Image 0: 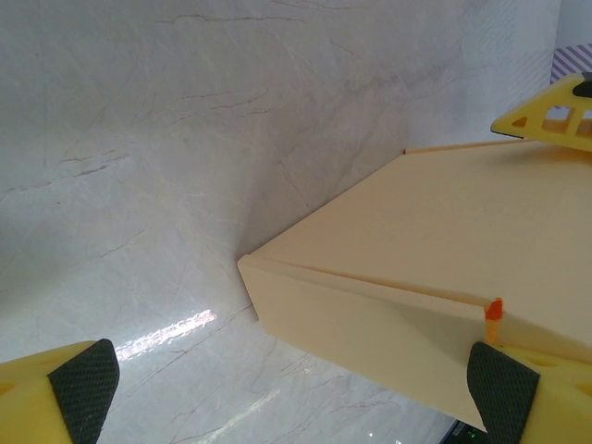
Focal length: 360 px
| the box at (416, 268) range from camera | 0.12 metres |
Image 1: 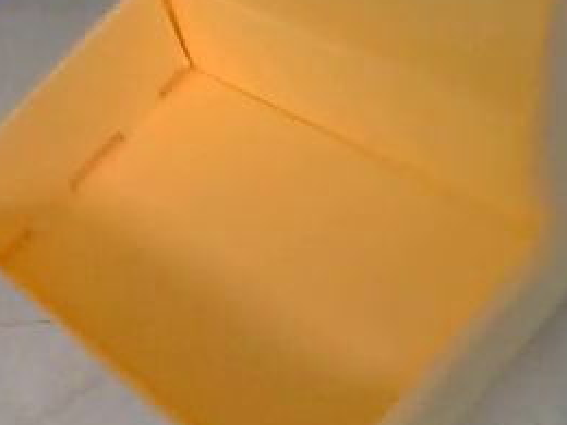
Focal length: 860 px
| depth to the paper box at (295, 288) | 0.26 metres |
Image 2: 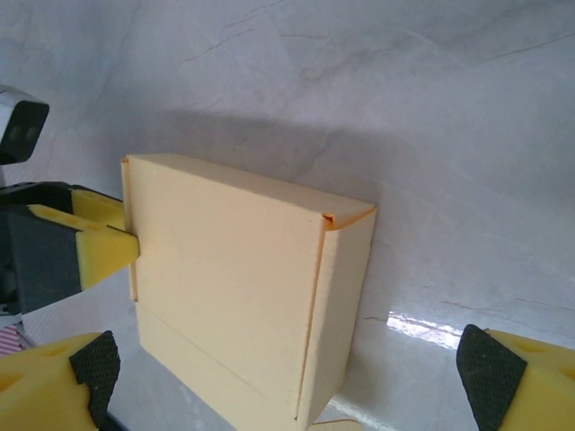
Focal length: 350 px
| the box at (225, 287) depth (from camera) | 0.18 metres |
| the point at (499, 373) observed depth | 0.08 metres |
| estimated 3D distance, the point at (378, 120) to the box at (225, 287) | 0.11 metres |
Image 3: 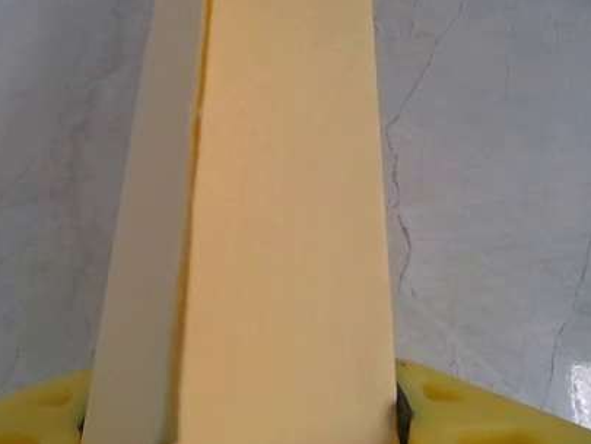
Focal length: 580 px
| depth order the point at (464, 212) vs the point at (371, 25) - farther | The point at (464, 212) |
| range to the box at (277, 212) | 0.09 metres |
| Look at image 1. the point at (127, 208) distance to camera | 0.28 metres |
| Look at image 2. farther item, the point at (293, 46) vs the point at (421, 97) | The point at (293, 46) |
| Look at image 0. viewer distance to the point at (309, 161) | 0.18 metres |
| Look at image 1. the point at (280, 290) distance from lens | 0.26 metres |
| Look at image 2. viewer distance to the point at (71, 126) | 0.34 metres |
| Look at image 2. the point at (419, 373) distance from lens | 0.17 metres |
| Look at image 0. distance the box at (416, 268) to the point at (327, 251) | 0.04 metres |
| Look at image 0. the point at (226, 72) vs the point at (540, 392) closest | The point at (540, 392) |
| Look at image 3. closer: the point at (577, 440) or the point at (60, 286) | The point at (577, 440) |
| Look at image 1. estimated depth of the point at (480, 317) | 0.24 metres |
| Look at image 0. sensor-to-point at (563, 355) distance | 0.08 metres |
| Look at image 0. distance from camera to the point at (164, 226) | 0.13 metres |
